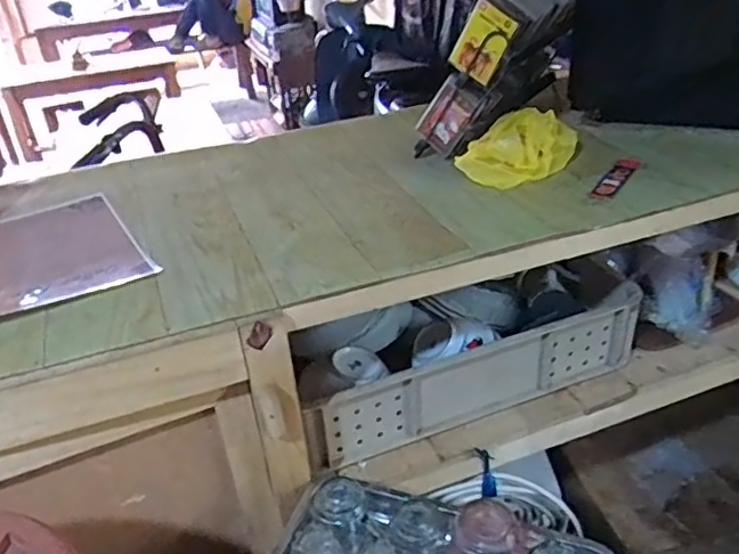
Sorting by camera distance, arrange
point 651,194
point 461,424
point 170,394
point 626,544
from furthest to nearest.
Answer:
1. point 626,544
2. point 461,424
3. point 651,194
4. point 170,394

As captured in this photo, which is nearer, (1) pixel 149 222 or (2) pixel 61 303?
(2) pixel 61 303

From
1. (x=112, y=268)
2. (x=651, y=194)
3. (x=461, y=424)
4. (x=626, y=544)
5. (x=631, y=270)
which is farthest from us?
(x=626, y=544)

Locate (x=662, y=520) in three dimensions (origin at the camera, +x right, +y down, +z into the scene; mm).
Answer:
(607, 505, 1362)

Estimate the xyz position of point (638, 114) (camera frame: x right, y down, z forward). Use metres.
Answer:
(0.598, -0.362, 1.460)

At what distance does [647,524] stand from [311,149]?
3.330 ft

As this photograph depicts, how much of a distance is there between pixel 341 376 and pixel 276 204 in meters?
0.262

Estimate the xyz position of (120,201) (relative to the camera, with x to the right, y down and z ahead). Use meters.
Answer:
(-0.369, -0.112, 0.973)

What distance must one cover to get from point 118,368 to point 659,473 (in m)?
1.275

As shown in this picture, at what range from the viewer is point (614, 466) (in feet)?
4.758

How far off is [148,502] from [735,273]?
1047 millimetres

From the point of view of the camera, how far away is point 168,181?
40.13 inches

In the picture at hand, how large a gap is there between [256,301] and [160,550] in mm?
365

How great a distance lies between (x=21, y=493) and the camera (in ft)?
2.387

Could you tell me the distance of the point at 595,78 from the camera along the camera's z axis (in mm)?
1299

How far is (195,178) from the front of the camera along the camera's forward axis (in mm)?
1030

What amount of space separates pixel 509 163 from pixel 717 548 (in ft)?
3.156

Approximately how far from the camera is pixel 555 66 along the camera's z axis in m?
1.242

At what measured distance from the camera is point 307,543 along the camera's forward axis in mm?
704

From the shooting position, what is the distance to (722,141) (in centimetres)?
101.6

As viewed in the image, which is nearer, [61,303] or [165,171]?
[61,303]

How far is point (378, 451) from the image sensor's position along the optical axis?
954mm
